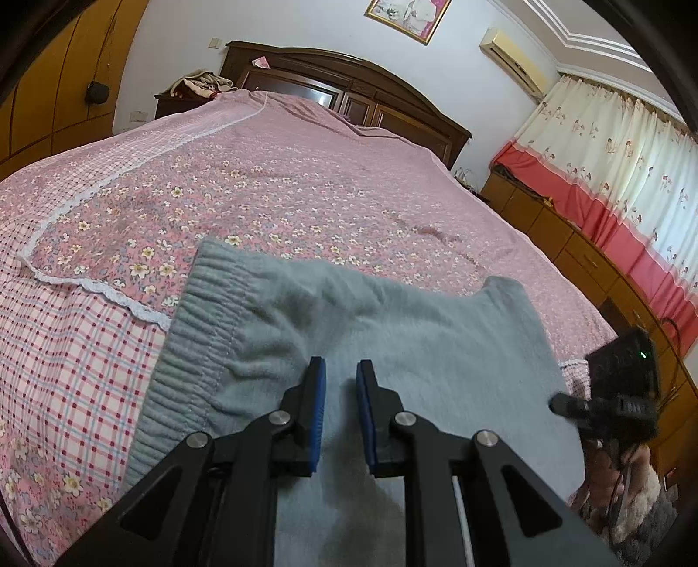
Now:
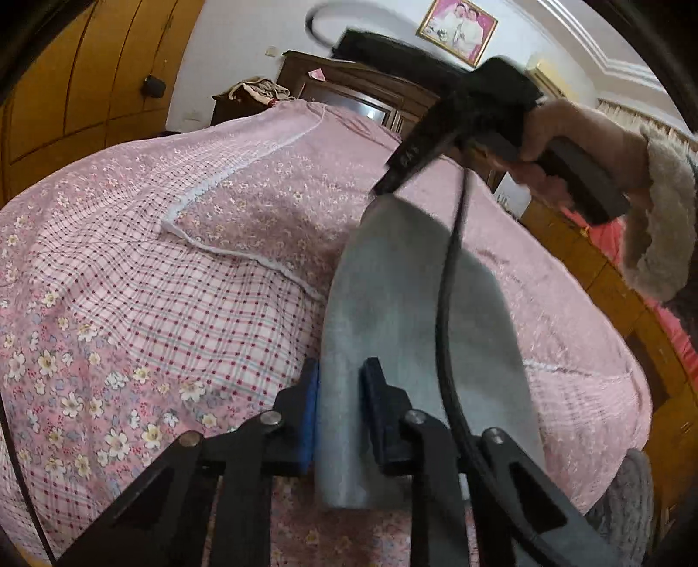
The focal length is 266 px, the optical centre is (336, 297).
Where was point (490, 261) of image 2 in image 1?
[434, 241]
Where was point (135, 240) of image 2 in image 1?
[2, 283]
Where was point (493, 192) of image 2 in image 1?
[450, 167]
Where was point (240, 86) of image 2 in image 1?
[181, 82]
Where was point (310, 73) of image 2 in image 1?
[254, 62]
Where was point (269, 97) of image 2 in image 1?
[211, 90]
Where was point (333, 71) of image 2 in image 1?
[278, 58]
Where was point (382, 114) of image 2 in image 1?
[329, 97]
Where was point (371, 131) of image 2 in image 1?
[315, 114]
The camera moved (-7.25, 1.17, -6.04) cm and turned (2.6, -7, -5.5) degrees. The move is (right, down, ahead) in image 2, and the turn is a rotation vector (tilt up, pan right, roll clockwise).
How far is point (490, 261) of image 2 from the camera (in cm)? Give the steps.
In image 1: (434, 241)
Lens distortion: too large to triangulate
Depth by eye: about 38.2 cm
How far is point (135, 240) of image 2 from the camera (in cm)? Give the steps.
In image 1: (2, 283)
Lens distortion: too large to triangulate
Depth by eye: about 14.2 cm
